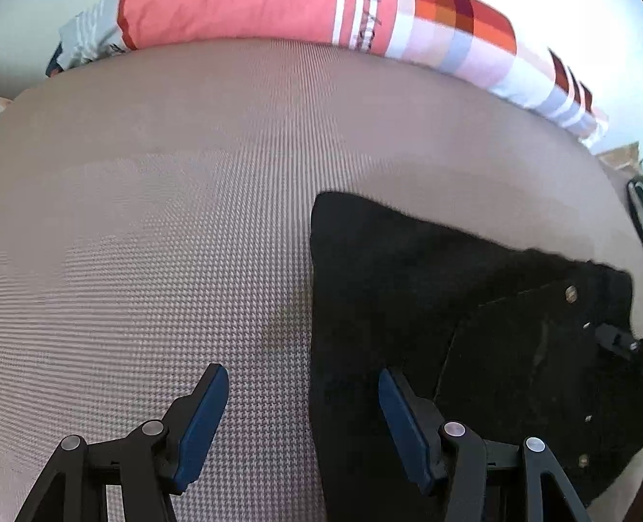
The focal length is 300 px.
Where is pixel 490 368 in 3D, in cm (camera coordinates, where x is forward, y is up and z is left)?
(12.0, -4.9, -8.3)

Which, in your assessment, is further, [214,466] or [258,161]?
[258,161]

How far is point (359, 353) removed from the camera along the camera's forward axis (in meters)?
0.119

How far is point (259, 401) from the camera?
123mm

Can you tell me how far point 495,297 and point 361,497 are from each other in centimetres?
11.4

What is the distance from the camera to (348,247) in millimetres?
139

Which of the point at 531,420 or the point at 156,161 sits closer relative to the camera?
the point at 531,420

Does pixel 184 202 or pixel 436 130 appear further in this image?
pixel 436 130

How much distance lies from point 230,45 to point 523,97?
466 millimetres

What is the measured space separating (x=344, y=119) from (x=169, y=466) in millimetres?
263

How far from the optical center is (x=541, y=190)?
26.5 cm

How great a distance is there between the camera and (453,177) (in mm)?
228

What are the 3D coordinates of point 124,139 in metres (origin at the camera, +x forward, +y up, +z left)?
(0.193, 0.107, 0.160)

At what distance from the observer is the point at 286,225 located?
173 mm

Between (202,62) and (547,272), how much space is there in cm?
38.7

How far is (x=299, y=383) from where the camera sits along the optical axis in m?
0.131

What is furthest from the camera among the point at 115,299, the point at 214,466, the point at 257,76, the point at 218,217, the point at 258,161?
the point at 257,76

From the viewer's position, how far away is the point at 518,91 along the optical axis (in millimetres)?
357

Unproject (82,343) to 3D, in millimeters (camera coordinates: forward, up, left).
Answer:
(116, -41, 128)

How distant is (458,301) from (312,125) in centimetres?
17.8

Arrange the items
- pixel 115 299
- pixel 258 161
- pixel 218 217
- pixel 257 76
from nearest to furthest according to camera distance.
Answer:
pixel 115 299
pixel 218 217
pixel 258 161
pixel 257 76

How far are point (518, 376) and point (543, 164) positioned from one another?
1.088ft

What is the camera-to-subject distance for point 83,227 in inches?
5.88
